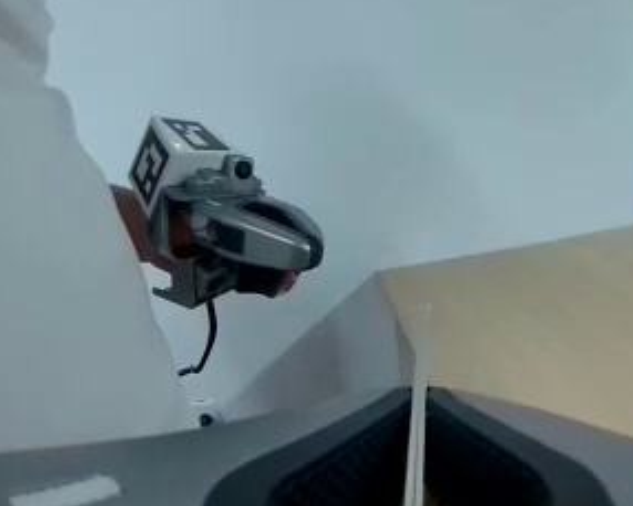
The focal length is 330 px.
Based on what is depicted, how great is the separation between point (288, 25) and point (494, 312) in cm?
79.6

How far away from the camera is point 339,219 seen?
0.858 m

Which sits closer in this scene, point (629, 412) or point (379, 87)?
point (629, 412)

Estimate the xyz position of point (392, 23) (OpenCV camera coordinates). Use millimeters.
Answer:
(154, -554, 686)

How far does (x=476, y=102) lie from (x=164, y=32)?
795 millimetres

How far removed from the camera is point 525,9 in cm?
64.4

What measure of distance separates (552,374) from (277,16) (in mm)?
921

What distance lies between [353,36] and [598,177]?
87.9 centimetres

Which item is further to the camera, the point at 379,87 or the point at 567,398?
the point at 379,87

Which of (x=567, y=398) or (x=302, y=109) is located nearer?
(x=567, y=398)

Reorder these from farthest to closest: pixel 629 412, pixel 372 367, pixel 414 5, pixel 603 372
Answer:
pixel 372 367 > pixel 414 5 > pixel 603 372 > pixel 629 412

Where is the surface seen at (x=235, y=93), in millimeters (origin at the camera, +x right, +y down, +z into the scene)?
(-203, -366, 758)

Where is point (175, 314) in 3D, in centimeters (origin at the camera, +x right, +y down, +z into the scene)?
(-39.1, 17.0, 94.5)

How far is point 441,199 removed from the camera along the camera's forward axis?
835 mm

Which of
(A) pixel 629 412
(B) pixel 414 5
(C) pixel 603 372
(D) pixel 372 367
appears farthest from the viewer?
(D) pixel 372 367

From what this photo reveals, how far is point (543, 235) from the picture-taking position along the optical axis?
0.871 m

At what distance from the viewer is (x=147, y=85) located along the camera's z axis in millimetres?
754

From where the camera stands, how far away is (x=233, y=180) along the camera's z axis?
1.134 feet

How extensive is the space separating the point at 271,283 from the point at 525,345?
1.487 feet

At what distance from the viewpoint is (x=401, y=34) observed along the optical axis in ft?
2.280

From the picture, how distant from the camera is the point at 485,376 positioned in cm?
46.4

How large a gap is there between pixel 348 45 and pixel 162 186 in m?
0.606

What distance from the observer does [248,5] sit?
685 mm
